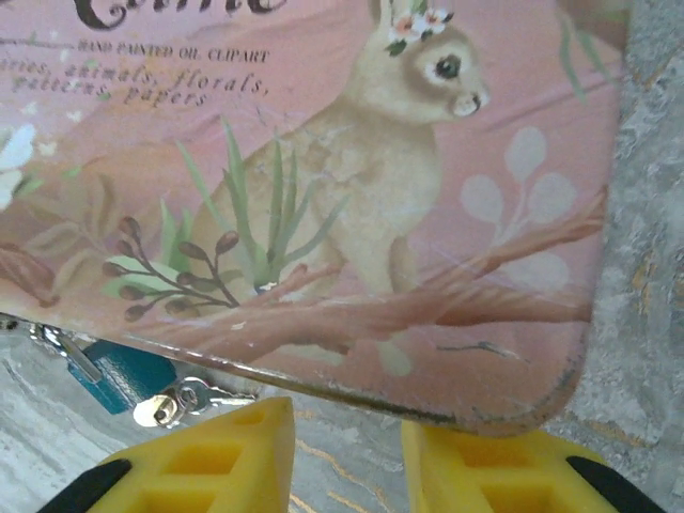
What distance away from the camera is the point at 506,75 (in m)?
0.068

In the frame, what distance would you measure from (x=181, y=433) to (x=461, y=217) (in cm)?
6.1

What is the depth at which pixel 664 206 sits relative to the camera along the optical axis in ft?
0.457

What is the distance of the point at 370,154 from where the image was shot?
70 mm

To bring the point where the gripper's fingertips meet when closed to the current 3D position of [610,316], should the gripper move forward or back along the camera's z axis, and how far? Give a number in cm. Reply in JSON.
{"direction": "forward", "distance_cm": 4.2}

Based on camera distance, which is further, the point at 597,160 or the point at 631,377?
the point at 631,377

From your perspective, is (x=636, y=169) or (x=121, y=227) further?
(x=636, y=169)

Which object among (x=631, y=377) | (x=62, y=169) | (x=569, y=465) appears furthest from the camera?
(x=631, y=377)

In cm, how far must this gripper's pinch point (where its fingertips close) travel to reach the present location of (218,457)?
3.1

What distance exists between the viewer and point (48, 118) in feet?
0.287

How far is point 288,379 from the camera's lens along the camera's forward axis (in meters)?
0.065

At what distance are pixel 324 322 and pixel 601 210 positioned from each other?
1.76 inches

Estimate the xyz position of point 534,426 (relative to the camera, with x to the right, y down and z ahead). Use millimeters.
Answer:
(26, 23, 57)

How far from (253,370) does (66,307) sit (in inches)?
1.52

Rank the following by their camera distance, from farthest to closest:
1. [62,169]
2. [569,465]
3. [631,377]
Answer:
[631,377] > [62,169] > [569,465]

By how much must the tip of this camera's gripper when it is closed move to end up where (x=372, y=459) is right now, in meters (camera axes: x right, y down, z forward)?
(0.009, 0.033, 0.047)

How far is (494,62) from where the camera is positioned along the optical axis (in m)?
0.069

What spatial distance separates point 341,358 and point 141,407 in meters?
0.117

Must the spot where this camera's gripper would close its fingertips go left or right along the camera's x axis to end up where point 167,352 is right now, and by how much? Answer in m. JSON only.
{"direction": "left", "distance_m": 0.031}

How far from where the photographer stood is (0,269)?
81 mm

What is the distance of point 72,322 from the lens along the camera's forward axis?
7.5 cm

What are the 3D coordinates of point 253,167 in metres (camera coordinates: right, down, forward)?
(-0.016, -0.016, 0.074)

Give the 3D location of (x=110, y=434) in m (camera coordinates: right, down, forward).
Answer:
(-0.090, 0.069, 0.160)

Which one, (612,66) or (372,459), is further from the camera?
(372,459)

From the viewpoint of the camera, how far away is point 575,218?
6.1 centimetres
